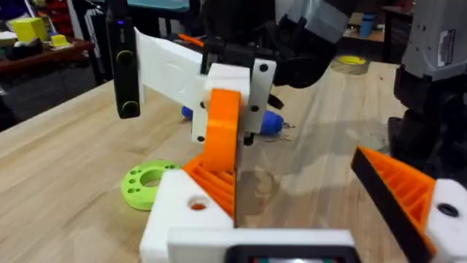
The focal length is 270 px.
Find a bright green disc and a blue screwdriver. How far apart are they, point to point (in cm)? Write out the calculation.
Bright green disc: at (146, 185), depth: about 39.5 cm
Blue screwdriver: at (271, 122), depth: about 48.1 cm
Difference in the image plane: about 22.2 cm
Depth difference = 48.1 - 39.5 = 8.6 cm
Straight-line distance = sqrt(difference in the image plane^2 + depth difference^2) = sqrt(22.2^2 + 8.6^2) = 23.8 cm
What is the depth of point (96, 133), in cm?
52.0
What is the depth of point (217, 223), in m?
0.117
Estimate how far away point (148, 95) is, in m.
0.663
